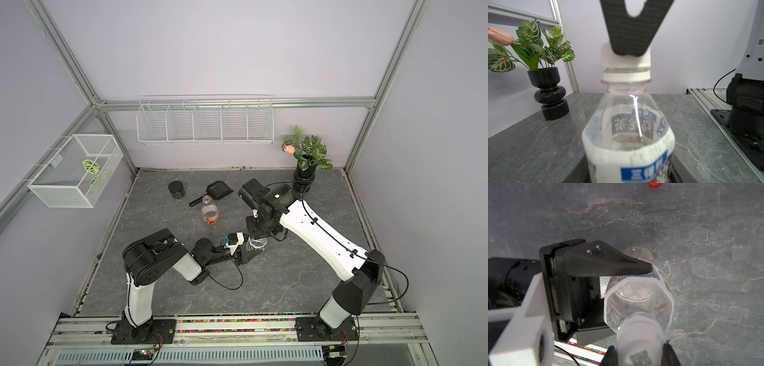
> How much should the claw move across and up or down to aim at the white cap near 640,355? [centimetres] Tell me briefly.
0.1 cm to the right and 0.8 cm up, roughly.
